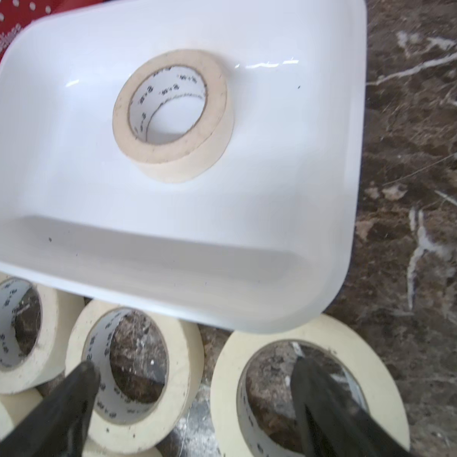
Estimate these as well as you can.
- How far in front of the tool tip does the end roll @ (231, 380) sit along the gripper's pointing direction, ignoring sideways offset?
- About 5.2 centimeters along the axis.
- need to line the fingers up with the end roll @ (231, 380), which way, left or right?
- Right, I think.
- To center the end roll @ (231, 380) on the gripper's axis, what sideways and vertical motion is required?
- Shift 2.3 centimeters to the right and 8.0 centimeters down.
